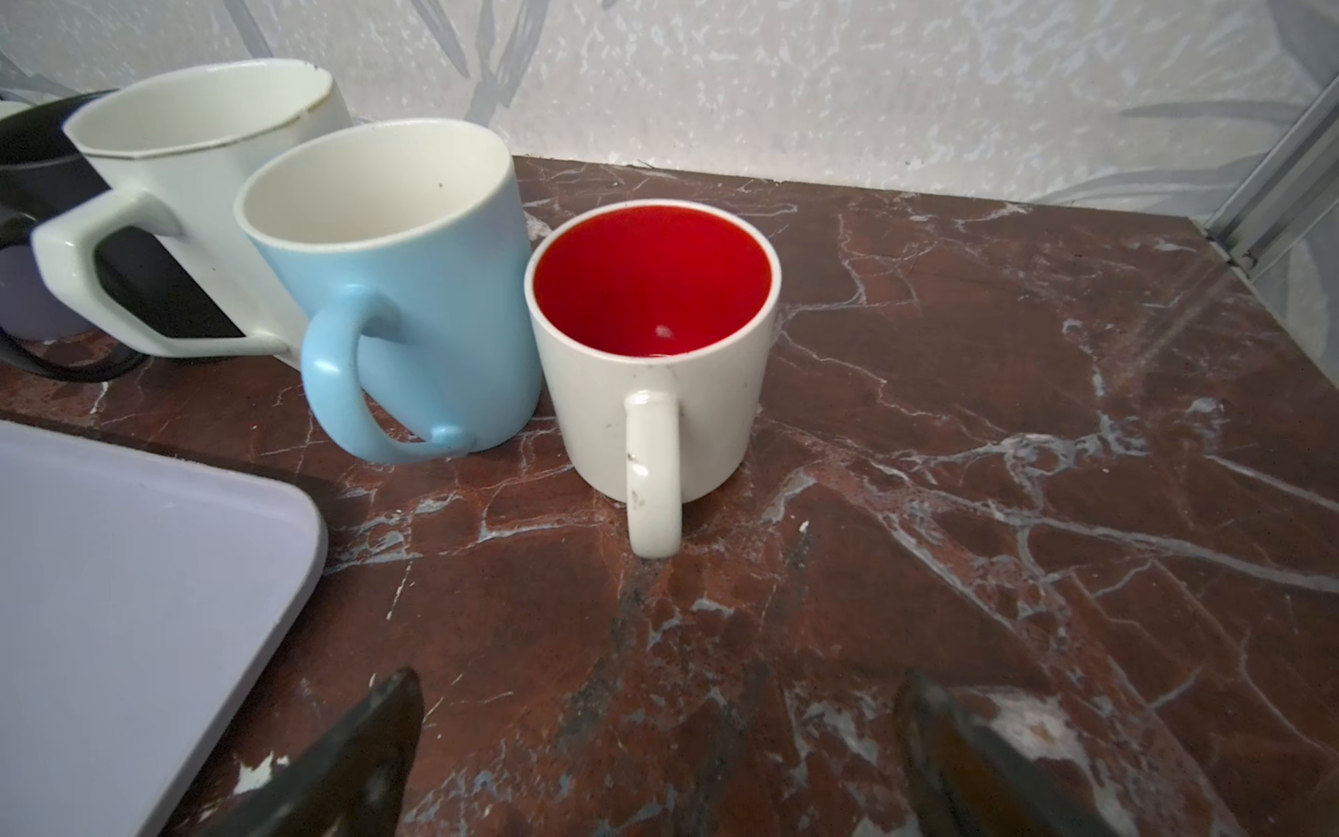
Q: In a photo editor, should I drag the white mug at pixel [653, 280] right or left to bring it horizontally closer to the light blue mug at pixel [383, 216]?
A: left
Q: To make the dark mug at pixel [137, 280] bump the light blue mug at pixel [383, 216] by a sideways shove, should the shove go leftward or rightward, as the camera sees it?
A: rightward
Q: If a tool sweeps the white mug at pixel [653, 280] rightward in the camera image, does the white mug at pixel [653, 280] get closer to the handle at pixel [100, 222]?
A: no
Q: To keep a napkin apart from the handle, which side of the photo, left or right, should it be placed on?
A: right
